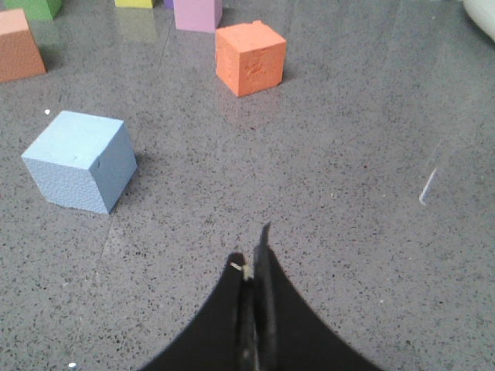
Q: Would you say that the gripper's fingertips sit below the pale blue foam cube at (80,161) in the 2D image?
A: yes
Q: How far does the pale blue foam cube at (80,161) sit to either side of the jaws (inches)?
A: left 5.3 in
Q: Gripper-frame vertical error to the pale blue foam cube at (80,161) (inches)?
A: down 0.9 in
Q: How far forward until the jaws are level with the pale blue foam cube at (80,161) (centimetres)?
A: around 18.7 cm
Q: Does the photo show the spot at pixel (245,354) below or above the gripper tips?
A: below
